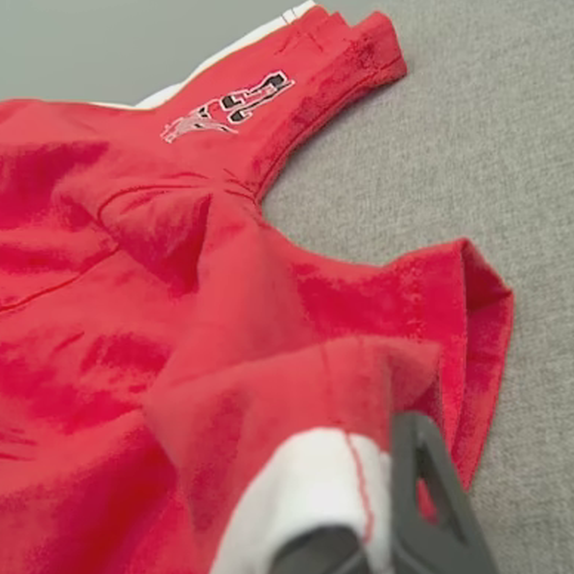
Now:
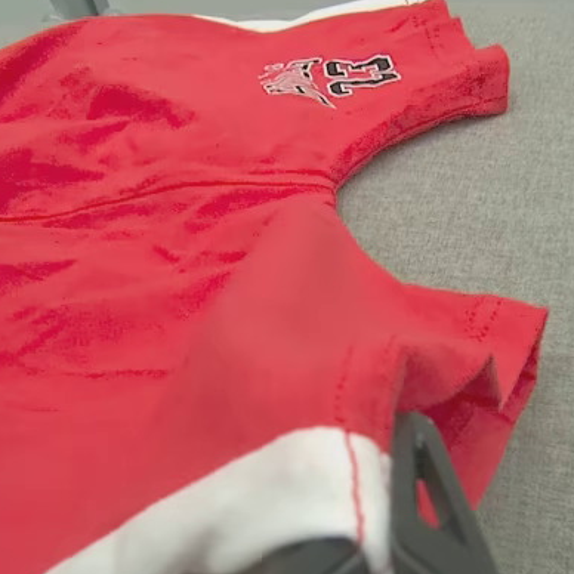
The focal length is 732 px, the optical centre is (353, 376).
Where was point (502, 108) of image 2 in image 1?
[401, 71]
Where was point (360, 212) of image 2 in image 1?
[286, 212]
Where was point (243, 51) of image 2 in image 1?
[143, 122]
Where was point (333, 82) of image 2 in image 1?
[232, 112]
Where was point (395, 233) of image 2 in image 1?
[326, 217]
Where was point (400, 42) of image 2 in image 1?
[288, 56]
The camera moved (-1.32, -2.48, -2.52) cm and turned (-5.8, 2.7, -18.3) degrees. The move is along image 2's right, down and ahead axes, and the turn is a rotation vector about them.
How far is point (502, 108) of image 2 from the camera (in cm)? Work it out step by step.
Match in image 1: (401, 71)
Lens distortion: small
Corrected for the turn = (401, 71) rotated by (5.8, -2.7, 18.3) degrees = (478, 10)
Shift in y = 10 − 108 = -98 px
Pixels from centre = 10 − 376 = -366 px
Depth = (focal length × move down − pixels from centre × move ahead) ÷ shift = (732 × (-2.48) − (-366) × (-2.52)) ÷ (-98) = (-1815.36 − 922.32) ÷ (-98) = -2737.68 ÷ (-98) = 27.9 cm
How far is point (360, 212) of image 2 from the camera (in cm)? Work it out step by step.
Match in image 1: (286, 212)
Lens distortion: small
Corrected for the turn = (286, 212) rotated by (5.8, -2.7, 18.3) degrees = (318, 114)
Shift in y = 114 − 212 = -98 px
Pixels from centre = 114 − 376 = -262 px
Depth = (focal length × move down − pixels from centre × move ahead) ÷ shift = (732 × (-2.48) − (-262) × (-2.52)) ÷ (-98) = (-1815.36 − 660.24) ÷ (-98) = -2475.6 ÷ (-98) = 25.3 cm
